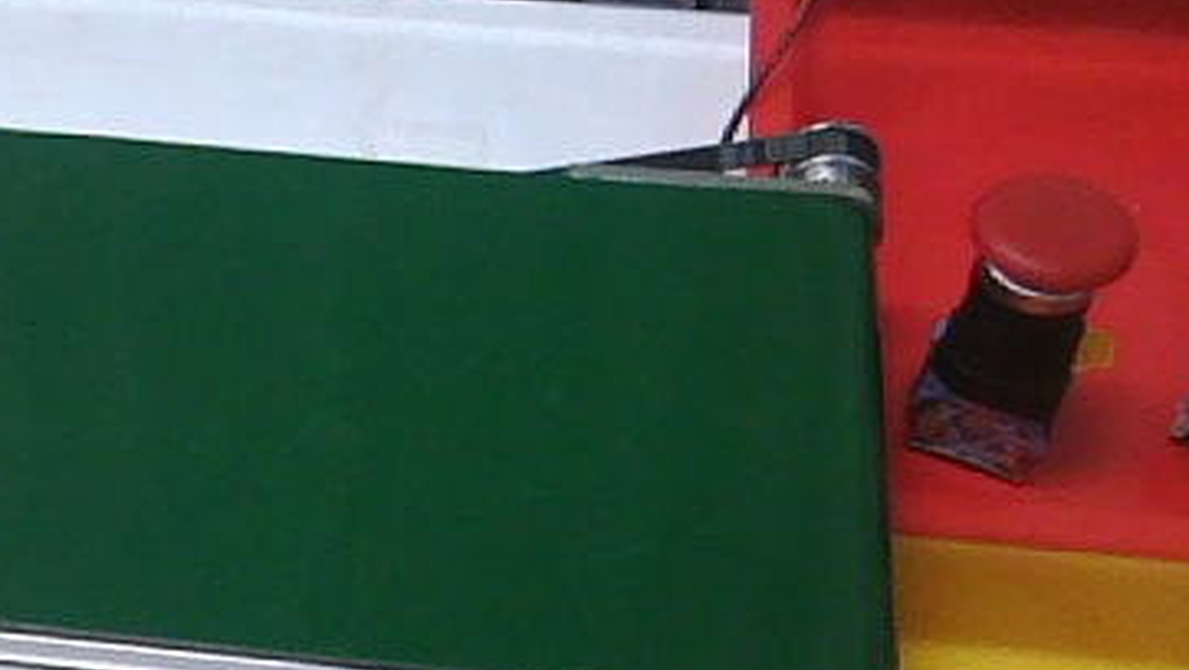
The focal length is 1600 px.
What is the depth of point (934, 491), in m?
0.427
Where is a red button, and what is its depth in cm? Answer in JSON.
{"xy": [1055, 231], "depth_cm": 37.8}
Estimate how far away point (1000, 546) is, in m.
0.382
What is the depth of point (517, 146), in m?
0.518
